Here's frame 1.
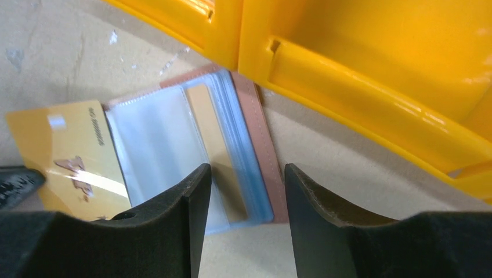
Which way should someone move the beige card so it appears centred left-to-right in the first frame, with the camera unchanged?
right
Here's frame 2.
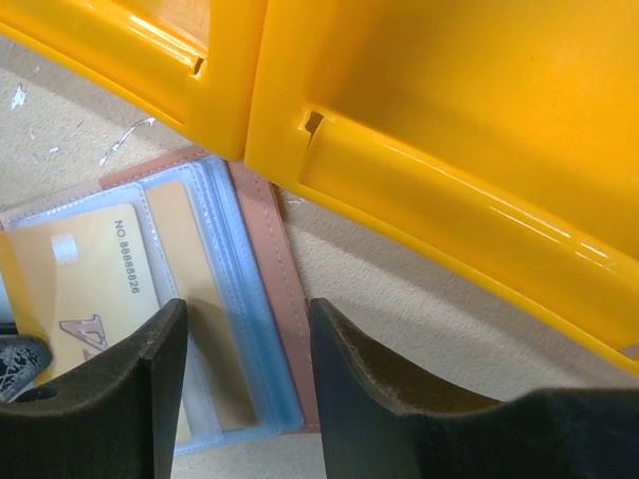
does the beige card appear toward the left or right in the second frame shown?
left
